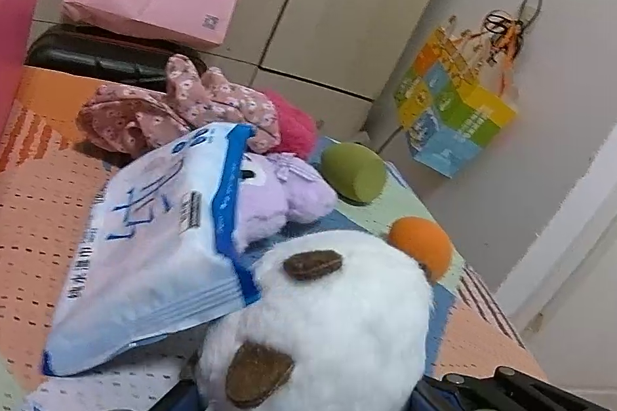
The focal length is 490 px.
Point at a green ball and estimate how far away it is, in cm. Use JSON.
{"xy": [353, 168], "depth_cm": 34.7}
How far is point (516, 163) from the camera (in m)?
0.81
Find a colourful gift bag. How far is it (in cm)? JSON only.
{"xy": [451, 115], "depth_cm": 82.4}
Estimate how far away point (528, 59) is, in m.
0.80
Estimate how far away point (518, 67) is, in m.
0.82
